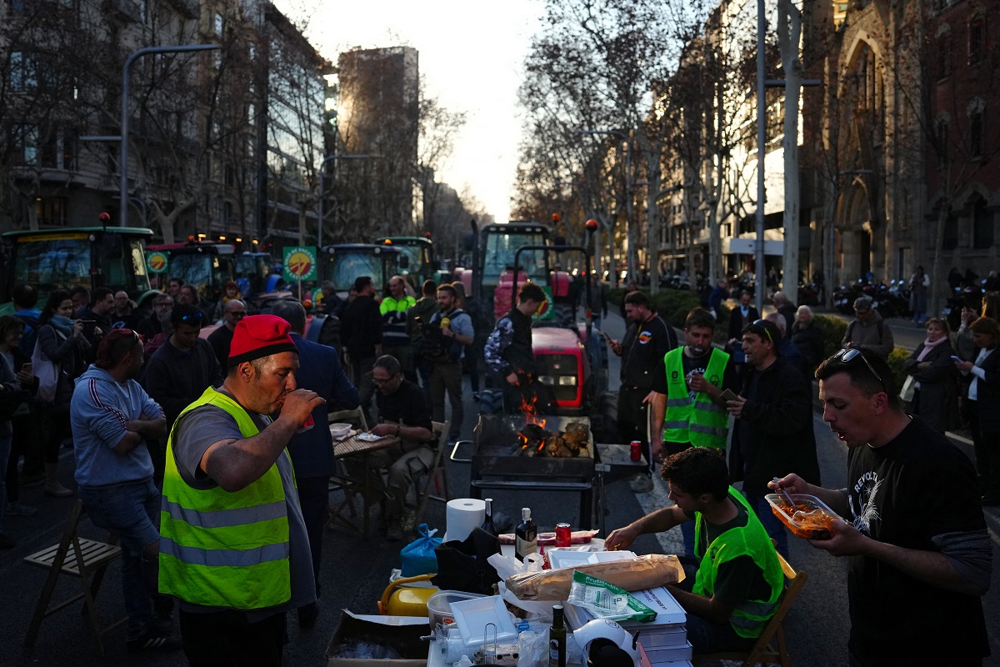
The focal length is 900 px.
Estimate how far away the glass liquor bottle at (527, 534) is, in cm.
474.6
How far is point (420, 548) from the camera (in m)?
5.039
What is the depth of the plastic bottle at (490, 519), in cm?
521.9
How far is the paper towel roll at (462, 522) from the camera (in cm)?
524.6
